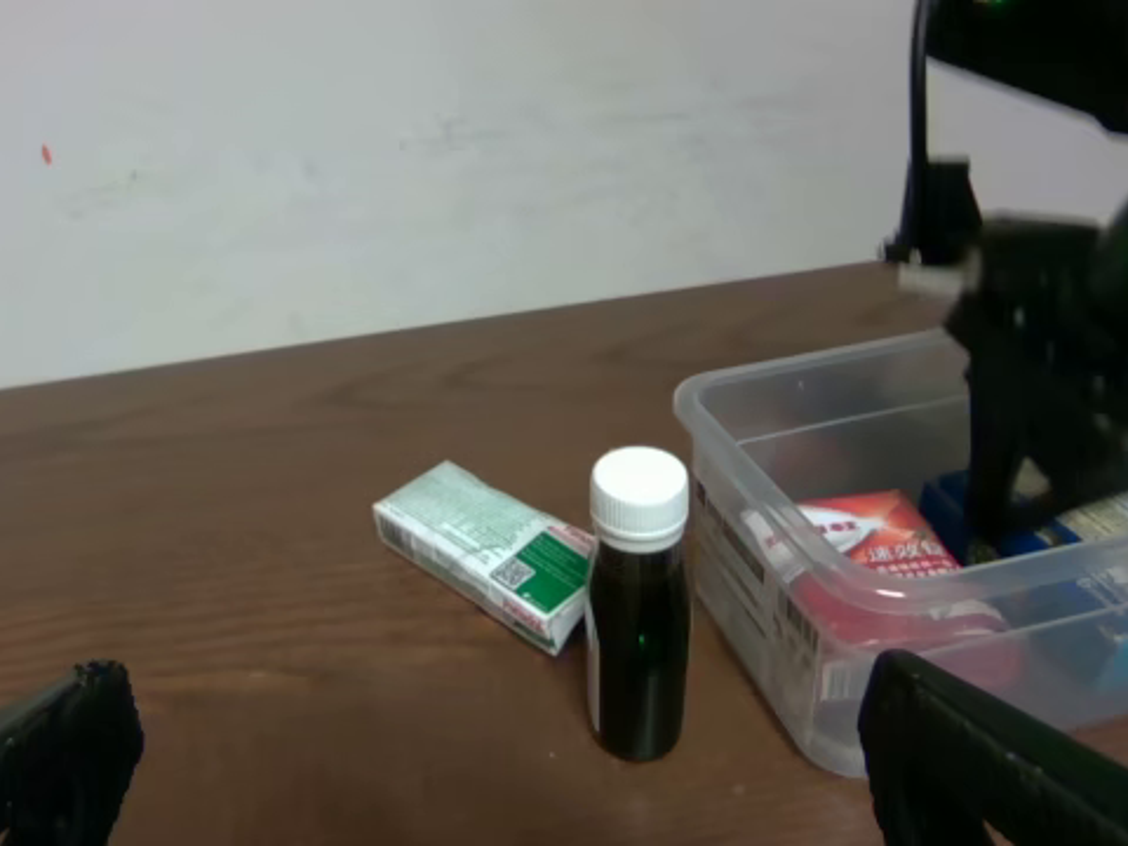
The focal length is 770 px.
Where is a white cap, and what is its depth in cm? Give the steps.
Position in the image: (640, 480)
Edges: (639, 447), (639, 551)
Apparent size = 551 - 447 = 104 px
Physical size ≈ 3.2 cm
Depth = focal length * physical size / apparent size = 770 * 3.2 / 104 = 23.7 cm
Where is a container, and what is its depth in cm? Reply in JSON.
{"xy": [828, 424], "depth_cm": 33.1}
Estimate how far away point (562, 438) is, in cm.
46.0
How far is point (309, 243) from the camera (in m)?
0.58
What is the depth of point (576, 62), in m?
0.54
